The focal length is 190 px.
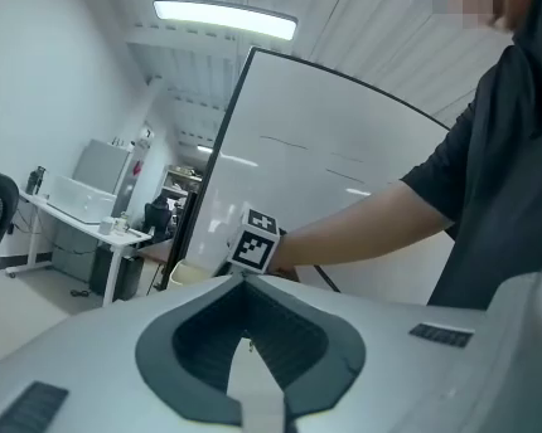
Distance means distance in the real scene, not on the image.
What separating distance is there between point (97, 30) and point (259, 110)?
7.242 feet

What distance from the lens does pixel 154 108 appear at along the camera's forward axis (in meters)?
2.11

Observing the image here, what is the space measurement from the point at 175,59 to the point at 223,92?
0.80 m

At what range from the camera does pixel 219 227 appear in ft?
1.54

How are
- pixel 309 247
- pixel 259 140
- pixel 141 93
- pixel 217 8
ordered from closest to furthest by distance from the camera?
1. pixel 309 247
2. pixel 259 140
3. pixel 217 8
4. pixel 141 93

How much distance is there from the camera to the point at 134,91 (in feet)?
5.86

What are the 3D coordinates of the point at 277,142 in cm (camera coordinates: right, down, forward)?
(2.3, -20.7, 51.1)

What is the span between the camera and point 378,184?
22.62 inches

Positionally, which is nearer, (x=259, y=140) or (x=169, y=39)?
(x=259, y=140)

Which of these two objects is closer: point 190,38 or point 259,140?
point 259,140

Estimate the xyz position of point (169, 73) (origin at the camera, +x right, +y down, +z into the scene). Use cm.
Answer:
(-140.3, -194.5, 192.1)

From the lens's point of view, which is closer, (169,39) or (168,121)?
(169,39)

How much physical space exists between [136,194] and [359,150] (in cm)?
306.0

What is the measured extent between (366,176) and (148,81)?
10.224ft

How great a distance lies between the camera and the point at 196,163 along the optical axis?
3360mm

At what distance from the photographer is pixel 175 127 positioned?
307.2 centimetres

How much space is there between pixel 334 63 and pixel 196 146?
9.243ft

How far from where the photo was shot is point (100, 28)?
0.83 meters

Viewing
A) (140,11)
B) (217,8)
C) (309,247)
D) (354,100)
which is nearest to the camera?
(309,247)

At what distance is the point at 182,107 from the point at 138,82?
904 mm

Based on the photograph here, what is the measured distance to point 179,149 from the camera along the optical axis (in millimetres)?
3281

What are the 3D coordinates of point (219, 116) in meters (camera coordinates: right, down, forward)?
(-0.839, -1.651, 2.779)

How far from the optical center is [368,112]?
58.8 cm
